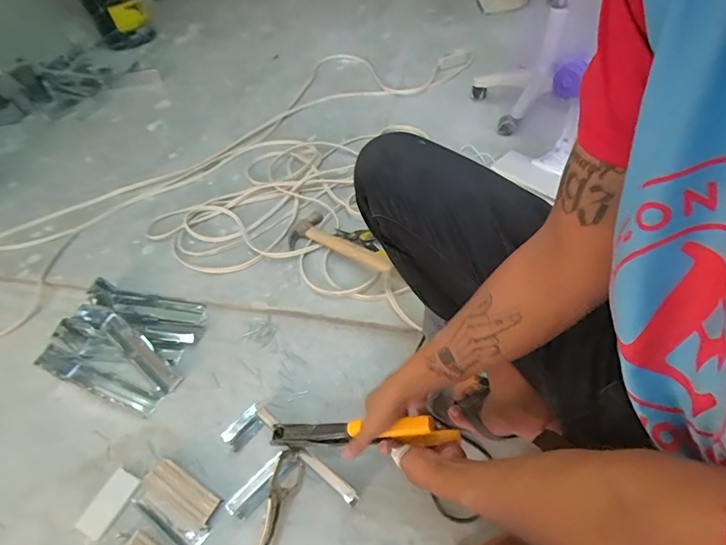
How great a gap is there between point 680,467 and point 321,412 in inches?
23.91

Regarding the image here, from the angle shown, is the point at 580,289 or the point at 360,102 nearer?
the point at 580,289

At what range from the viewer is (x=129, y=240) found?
1.009 meters

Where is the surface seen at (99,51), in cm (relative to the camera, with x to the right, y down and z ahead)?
(-107.3, -89.9, 162.7)

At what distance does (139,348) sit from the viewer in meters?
0.833

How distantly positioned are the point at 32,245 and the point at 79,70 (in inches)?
34.85

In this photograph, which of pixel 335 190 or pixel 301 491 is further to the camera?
pixel 335 190

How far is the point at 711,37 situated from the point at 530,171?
2.894 ft

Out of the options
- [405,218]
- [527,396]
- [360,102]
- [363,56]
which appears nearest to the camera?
[405,218]

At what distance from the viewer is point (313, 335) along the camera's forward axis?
0.841 metres

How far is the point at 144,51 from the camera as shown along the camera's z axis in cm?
182.1

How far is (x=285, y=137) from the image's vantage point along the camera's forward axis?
128.8 cm

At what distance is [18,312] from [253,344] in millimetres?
563

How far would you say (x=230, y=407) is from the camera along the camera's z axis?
29.51 inches

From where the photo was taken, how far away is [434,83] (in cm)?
144.0

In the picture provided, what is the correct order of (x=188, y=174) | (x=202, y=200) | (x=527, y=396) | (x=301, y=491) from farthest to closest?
(x=188, y=174), (x=202, y=200), (x=301, y=491), (x=527, y=396)

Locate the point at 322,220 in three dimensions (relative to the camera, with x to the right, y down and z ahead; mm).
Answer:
(-103, -132, 1016)

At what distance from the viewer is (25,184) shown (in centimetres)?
118.9

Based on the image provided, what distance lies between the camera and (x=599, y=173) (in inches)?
11.75

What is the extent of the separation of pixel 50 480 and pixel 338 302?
1.915ft

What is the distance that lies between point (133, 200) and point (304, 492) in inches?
35.08

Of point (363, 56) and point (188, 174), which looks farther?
point (363, 56)

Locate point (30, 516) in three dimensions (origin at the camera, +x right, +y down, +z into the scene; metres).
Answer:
(-0.532, 0.391, 0.641)
